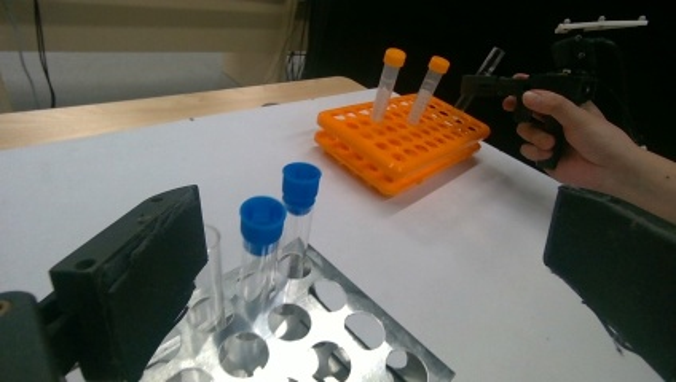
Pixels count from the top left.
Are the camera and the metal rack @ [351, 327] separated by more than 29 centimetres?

no

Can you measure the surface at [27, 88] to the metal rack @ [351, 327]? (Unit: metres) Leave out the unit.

1.594

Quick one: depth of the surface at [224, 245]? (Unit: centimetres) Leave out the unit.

26.9

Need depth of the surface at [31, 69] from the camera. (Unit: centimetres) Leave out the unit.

118.9

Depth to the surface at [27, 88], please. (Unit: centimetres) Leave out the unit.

122.1

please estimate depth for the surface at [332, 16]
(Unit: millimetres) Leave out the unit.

1439

